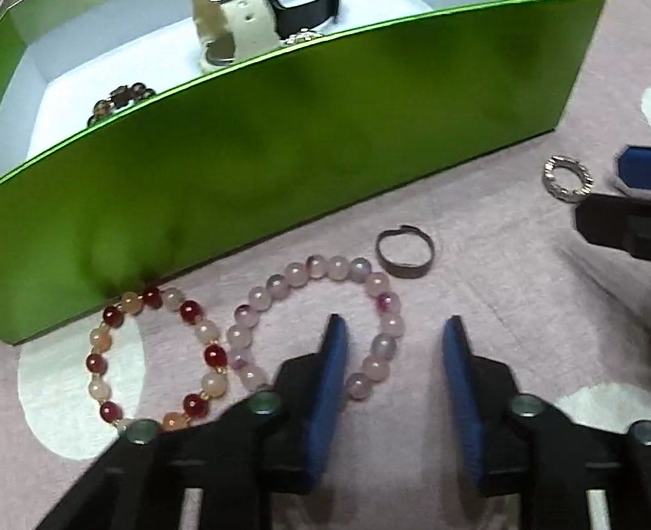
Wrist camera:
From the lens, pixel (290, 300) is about 14 cm away.
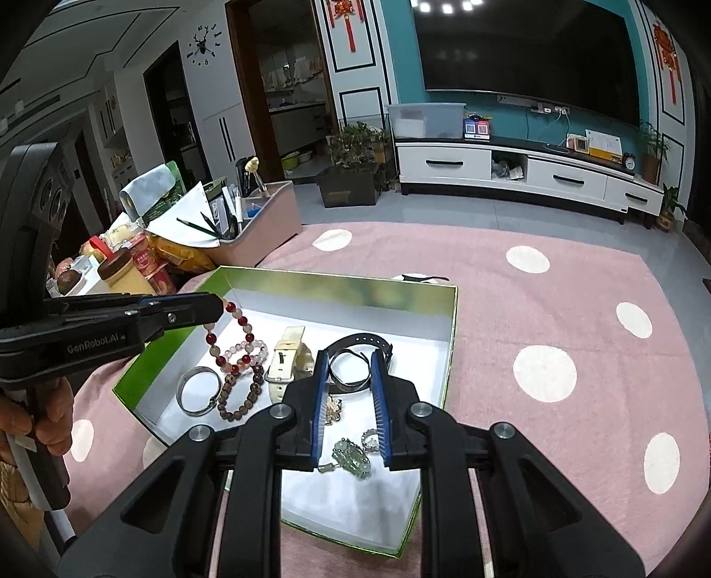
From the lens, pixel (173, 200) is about 54 cm away.
